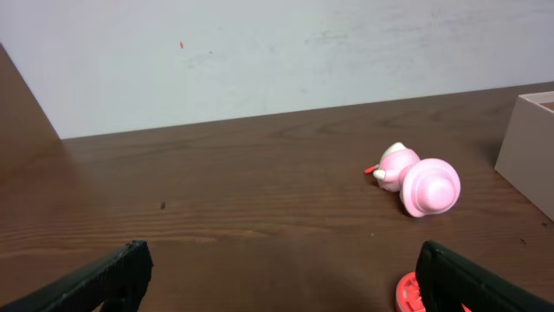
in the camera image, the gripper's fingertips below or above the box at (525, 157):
below
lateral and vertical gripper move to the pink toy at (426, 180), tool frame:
right by 16 cm, then down by 8 cm
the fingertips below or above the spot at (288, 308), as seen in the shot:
above
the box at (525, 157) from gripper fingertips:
37 cm
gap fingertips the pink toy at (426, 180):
25 cm
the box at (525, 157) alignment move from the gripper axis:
right by 29 cm, then down by 7 cm
